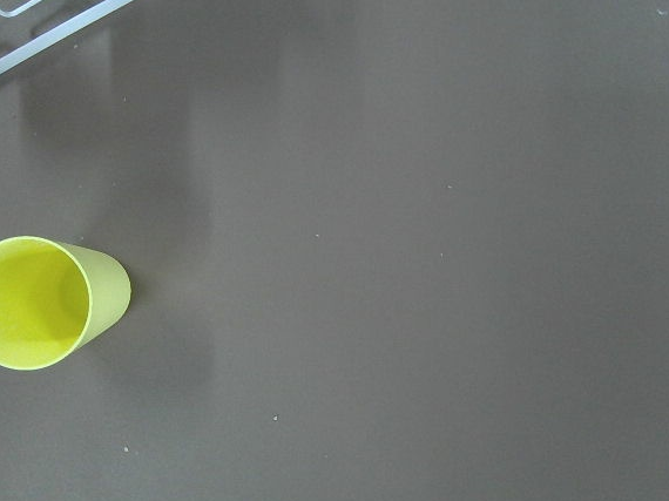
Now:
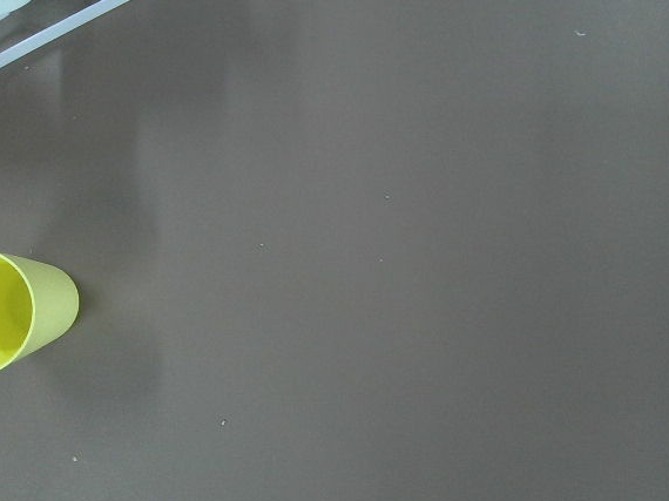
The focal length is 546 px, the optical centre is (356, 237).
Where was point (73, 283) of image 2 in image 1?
[125, 272]
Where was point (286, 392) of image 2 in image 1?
[341, 388]
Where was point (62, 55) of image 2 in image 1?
[112, 34]
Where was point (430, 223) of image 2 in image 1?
[494, 215]
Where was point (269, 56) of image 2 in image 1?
[327, 36]
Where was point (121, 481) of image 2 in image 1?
[173, 473]
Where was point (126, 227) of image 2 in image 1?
[178, 214]
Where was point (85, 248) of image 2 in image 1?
[136, 235]
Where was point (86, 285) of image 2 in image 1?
[137, 275]
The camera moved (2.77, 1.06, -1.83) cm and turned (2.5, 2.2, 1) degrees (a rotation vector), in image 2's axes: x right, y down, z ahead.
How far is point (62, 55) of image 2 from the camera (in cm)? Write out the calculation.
Match in image 1: (112, 34)
Lens distortion: small
Corrected for the turn = (112, 34) rotated by (-2.5, -2.2, -1) degrees = (87, 62)
Parallax in x = 87 - 62 = 25 px
Pixels from centre = 87 - 356 = -269 px
Depth = (focal length · move right - pixels from centre · move ahead) / parallax = (546 · 2.77 - (-269) · (-1.83)) / 25 = (1512.42 - 492.27) / 25 = 1020.15 / 25 = 40.8 cm
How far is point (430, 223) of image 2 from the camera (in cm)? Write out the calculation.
Match in image 1: (494, 215)
Lens distortion: small
Corrected for the turn = (494, 215) rotated by (-2.5, -2.2, -1) degrees = (472, 237)
Parallax in x = 472 - 430 = 42 px
Pixels from centre = 472 - 356 = 116 px
Depth = (focal length · move right - pixels from centre · move ahead) / parallax = (546 · 2.77 - 116 · (-1.83)) / 42 = (1512.42 - (-212.28)) / 42 = 1724.7 / 42 = 41.1 cm
